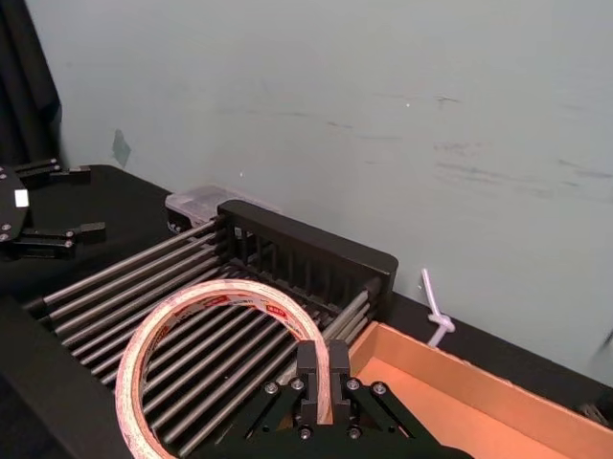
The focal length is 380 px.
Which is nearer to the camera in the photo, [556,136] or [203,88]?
[556,136]

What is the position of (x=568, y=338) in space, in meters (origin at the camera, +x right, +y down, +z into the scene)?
(0.245, 0.098, 0.353)

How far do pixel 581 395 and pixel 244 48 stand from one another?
20.03 inches

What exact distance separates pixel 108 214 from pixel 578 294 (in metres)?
0.625

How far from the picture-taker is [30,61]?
2.647 feet

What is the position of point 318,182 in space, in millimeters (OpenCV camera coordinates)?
(12, -66, 469)

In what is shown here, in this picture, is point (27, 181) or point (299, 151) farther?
point (299, 151)

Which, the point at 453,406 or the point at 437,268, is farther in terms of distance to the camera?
the point at 437,268

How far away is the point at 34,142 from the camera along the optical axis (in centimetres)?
86.4

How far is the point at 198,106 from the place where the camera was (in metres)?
0.559

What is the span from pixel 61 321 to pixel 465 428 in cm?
33.6

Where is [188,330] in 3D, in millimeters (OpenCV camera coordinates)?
(-117, 93, 366)

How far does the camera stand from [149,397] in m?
0.302

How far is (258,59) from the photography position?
0.459 metres

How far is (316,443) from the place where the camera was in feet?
0.375

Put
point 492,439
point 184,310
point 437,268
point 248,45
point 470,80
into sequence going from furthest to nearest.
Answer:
1. point 248,45
2. point 437,268
3. point 470,80
4. point 492,439
5. point 184,310

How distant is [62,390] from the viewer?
20.9 centimetres

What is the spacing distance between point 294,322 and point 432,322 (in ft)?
0.848

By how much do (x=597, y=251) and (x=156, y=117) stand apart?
0.634 metres

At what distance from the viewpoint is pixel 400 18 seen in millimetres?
342

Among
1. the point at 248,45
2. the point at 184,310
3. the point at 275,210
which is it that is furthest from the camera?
the point at 275,210

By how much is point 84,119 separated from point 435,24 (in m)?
0.764

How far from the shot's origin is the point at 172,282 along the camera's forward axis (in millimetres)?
397
